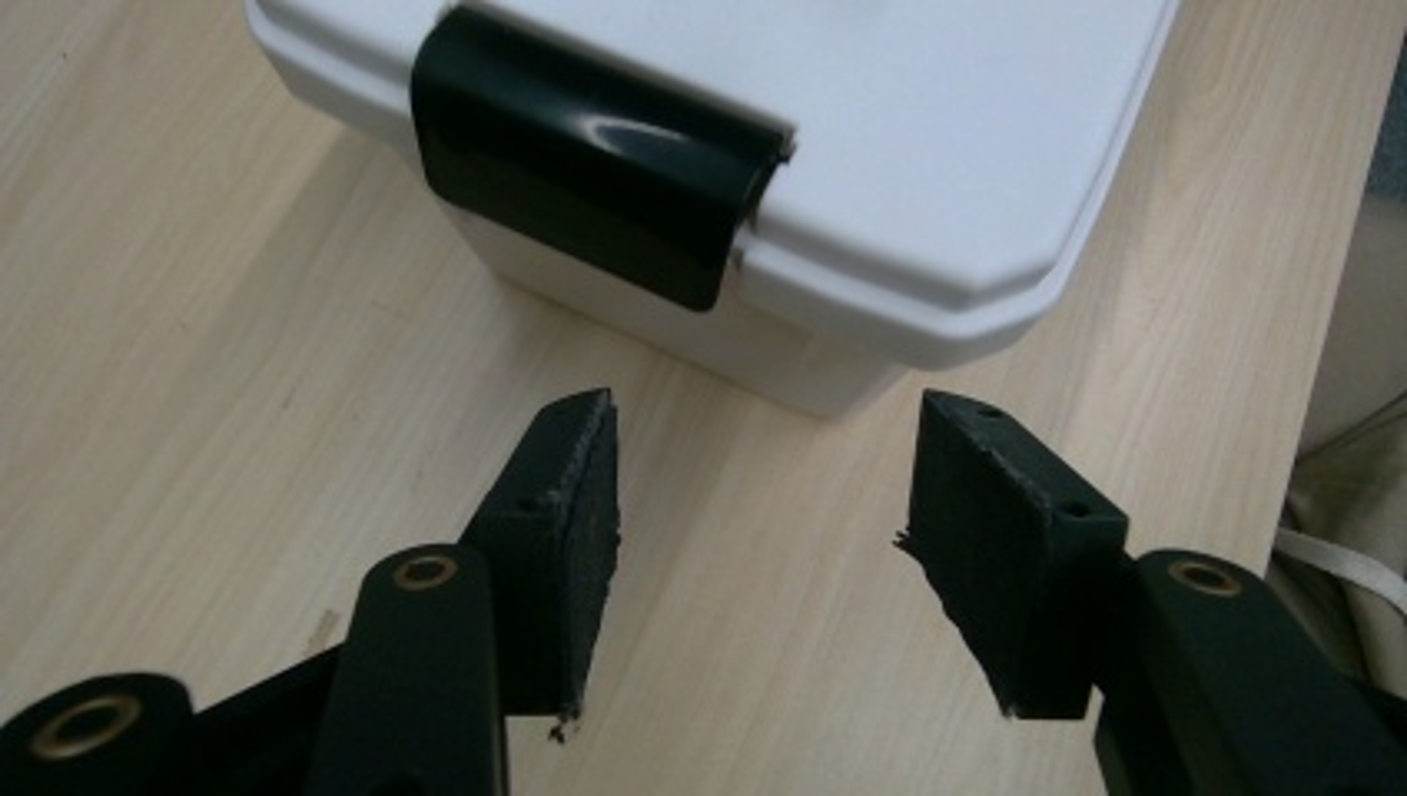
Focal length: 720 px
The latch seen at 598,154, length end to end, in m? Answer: About 0.068 metres.
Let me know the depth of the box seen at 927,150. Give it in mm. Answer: 129 millimetres, roughly.
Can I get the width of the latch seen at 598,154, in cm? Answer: Somewhere near 3.7 centimetres.
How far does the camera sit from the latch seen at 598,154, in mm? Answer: It's roughly 130 millimetres from the lens.
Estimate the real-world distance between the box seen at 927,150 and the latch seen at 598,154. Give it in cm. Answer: ~5.9 centimetres
